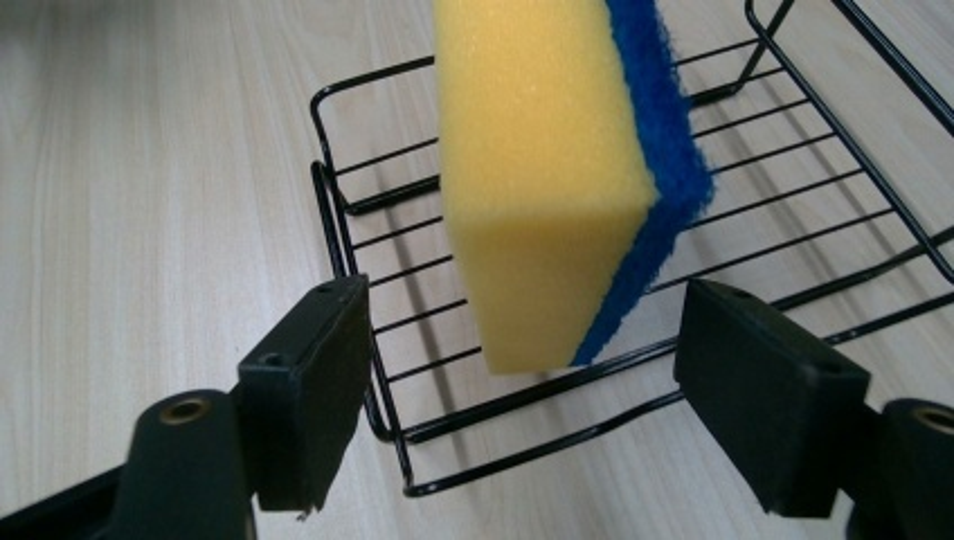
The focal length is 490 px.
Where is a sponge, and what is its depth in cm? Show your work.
Location: (577, 183)
Edges: (441, 187), (708, 178)
Apparent size = sqrt((708 - 441)**2 + (187 - 178)**2) = 267 px
True size ~ 3.4 cm
Distance = focal length * true size / apparent size = 490 * 3.4 / 267 = 6.2 cm
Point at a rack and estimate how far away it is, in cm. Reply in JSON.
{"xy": [428, 381], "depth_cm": 19.6}
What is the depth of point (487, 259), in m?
0.07
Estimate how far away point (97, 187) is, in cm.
24.8
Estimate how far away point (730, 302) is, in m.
0.09
